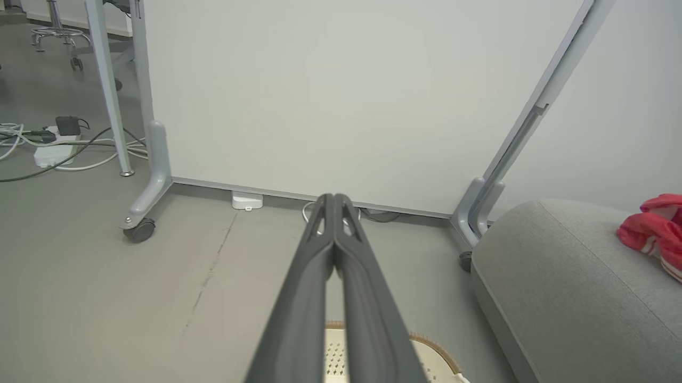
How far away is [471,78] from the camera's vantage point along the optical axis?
2.154ft

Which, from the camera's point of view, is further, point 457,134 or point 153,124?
point 457,134

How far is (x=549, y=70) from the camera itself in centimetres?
65.7

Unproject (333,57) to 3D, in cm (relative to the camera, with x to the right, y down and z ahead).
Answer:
(-1.8, -29.5, 60.6)

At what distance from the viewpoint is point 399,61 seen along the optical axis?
620 mm

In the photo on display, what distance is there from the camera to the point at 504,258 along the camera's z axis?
571 mm

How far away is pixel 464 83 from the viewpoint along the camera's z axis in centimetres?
66.1

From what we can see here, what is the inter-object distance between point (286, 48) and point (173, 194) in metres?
0.561

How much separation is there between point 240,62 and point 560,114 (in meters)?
0.875

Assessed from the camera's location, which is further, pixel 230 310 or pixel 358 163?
pixel 358 163

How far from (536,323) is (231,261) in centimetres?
66.1

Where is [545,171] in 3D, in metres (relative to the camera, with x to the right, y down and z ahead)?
(0.669, -0.039, 0.834)

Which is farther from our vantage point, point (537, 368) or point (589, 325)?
point (537, 368)

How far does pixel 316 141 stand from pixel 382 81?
0.231 m

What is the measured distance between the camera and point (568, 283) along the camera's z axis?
0.432 m

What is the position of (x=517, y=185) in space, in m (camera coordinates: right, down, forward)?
(0.589, 0.006, 0.860)

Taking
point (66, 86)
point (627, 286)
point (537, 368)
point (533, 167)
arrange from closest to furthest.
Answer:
point (627, 286) < point (537, 368) < point (533, 167) < point (66, 86)

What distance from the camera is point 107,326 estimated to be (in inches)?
18.18

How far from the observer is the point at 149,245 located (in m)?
0.627

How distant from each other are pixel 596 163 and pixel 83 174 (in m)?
1.643

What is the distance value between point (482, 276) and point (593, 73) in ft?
2.034

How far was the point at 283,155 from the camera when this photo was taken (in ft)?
2.412

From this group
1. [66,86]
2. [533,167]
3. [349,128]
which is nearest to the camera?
[349,128]
